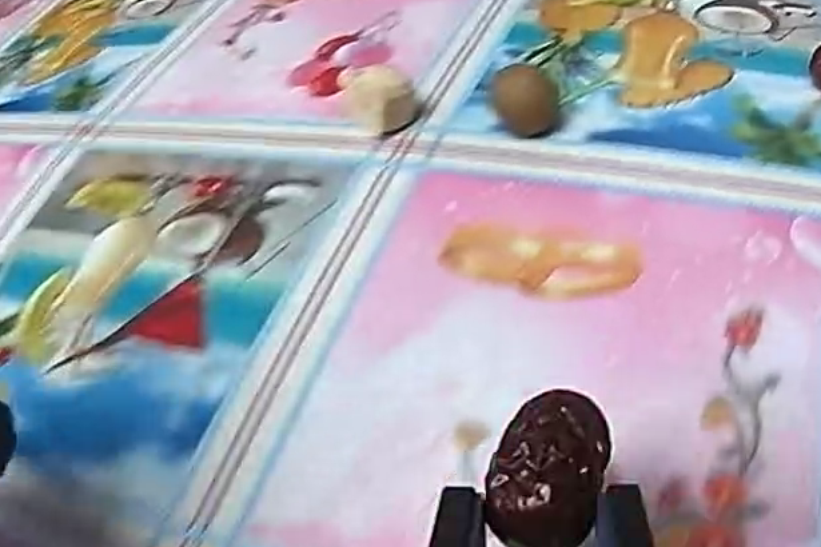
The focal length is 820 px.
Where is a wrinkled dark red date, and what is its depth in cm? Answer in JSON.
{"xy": [543, 454], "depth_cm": 12.1}
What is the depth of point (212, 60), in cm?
31.4
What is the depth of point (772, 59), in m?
0.281
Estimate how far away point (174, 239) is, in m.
0.238
